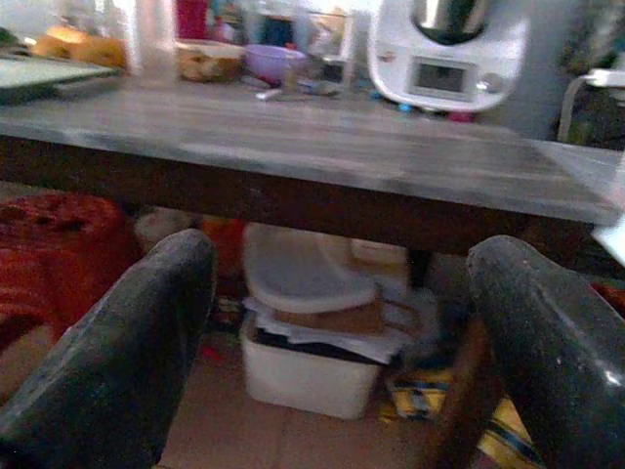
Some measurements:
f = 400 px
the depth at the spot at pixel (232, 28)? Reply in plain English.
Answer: Around 36.8 inches.
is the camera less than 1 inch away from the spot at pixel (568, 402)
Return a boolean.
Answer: False
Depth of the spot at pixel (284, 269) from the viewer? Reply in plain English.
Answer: Approximately 36.7 inches.
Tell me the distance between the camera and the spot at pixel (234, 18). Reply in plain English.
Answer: 36.7 inches, roughly.
